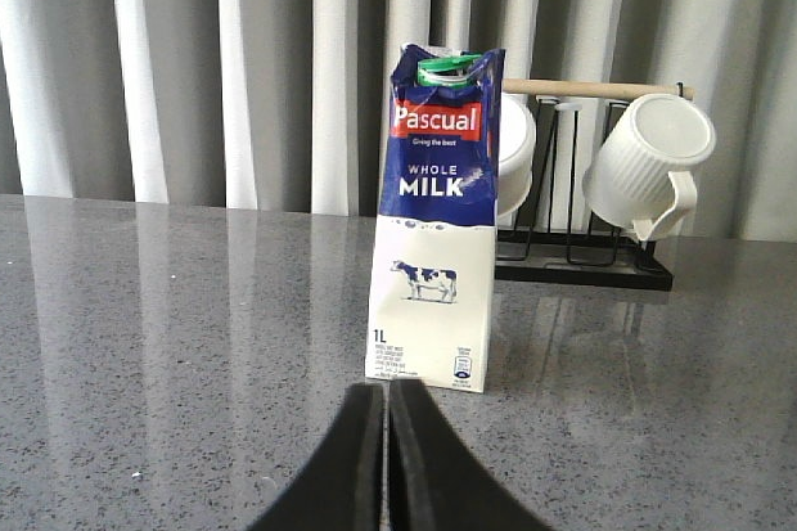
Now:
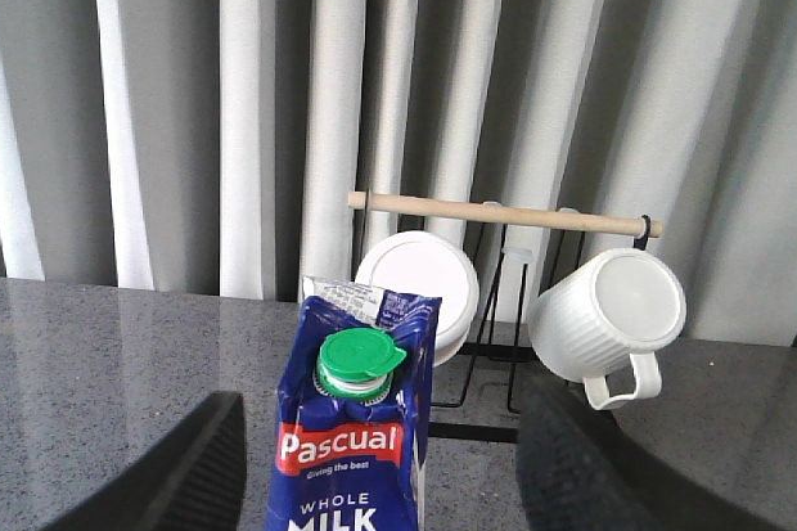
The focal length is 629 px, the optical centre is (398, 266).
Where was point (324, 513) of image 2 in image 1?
[425, 177]
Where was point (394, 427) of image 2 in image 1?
[474, 108]
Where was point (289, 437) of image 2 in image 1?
[400, 110]
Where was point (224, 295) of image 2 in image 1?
[315, 212]
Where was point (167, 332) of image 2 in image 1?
[272, 228]
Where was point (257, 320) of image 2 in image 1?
[344, 226]
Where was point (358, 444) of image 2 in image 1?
[448, 125]
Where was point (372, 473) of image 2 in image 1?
[458, 149]
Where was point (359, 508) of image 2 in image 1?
[449, 177]
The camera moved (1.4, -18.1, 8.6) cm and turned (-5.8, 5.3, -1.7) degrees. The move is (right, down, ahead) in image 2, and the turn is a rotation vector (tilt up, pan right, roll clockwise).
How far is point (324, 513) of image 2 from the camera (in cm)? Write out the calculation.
In image 1: (425, 177)
Lens distortion: small
With the camera's turn undone = (425, 177) rotated by (5.8, -5.3, 1.7) degrees = (370, 111)
Shift in y = 111 - 513 = -402 px
Pixels from centre = 111 - 266 = -155 px
Depth = (focal length * move down - pixels from centre * move ahead) / shift = (629 * (-18.1) - (-155) * 8.6) / (-402) = (-11384.9 - (-1333)) / (-402) = -10051.9 / (-402) = 25.0 cm
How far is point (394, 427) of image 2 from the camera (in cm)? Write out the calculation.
In image 1: (474, 108)
Lens distortion: small
With the camera's turn undone = (474, 108) rotated by (5.8, -5.3, 1.7) degrees = (423, 41)
Shift in y = 41 - 427 = -386 px
Pixels from centre = 41 - 266 = -225 px
Depth = (focal length * move down - pixels from centre * move ahead) / shift = (629 * (-18.1) - (-225) * 8.6) / (-386) = (-11384.9 - (-1935)) / (-386) = -9449.9 / (-386) = 24.5 cm
